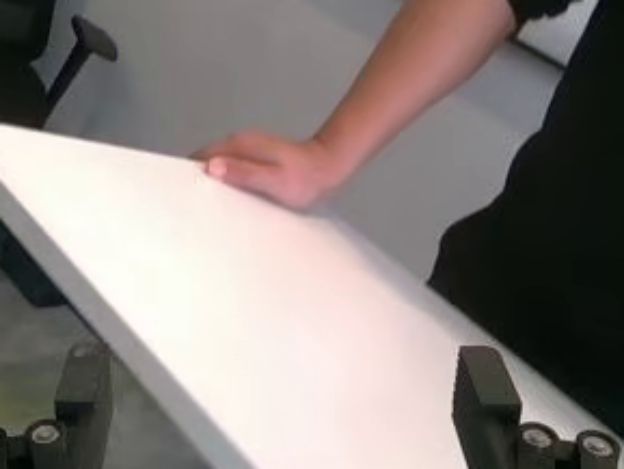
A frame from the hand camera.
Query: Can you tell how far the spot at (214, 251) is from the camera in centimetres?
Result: Close to 55.0 cm.
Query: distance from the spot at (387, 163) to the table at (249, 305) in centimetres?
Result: Straight line: 106.2 cm.
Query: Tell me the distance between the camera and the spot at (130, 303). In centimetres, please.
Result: It's roughly 42.7 cm from the lens.
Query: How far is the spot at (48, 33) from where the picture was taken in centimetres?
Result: About 192.1 cm from the camera.
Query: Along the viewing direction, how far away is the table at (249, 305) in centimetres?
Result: About 51.2 cm.
